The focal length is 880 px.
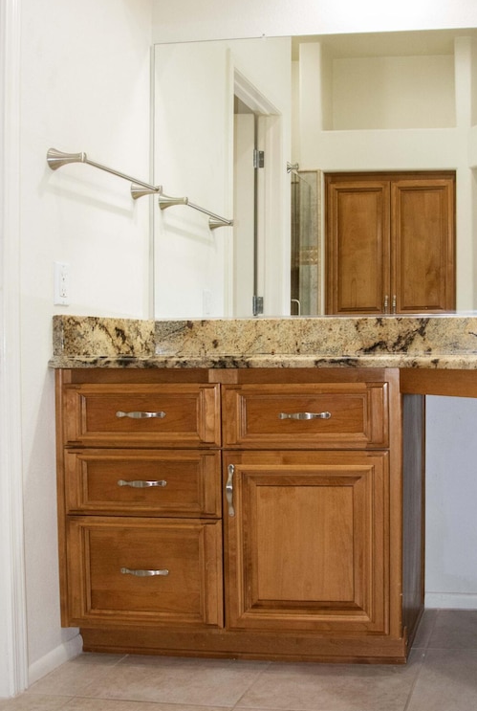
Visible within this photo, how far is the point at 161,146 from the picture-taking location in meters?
2.88

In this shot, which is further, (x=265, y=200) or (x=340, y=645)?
(x=265, y=200)

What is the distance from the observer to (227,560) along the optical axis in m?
2.20

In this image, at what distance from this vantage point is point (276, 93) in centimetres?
275

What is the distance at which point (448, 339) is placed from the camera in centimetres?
261

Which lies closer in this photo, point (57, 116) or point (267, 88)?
point (57, 116)

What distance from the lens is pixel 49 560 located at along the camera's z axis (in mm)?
2228

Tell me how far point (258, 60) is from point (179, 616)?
5.52 ft

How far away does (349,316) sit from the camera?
2.68 m

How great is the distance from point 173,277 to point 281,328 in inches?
16.0

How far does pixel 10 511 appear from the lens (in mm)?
2053

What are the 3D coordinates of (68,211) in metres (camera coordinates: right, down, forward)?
(-0.45, -0.38, 2.33)

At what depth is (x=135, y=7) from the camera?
9.02 ft

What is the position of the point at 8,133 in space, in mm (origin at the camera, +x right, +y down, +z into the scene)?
(-529, -509, 2018)

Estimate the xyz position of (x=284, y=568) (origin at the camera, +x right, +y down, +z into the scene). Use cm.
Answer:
(11, 52, 217)

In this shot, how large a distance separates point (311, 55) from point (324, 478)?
1.35m

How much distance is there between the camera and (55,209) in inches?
88.9

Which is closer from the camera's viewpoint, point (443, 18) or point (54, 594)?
point (54, 594)

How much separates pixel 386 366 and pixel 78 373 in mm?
776

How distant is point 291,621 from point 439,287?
3.49 ft

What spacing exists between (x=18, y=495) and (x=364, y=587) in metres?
0.85
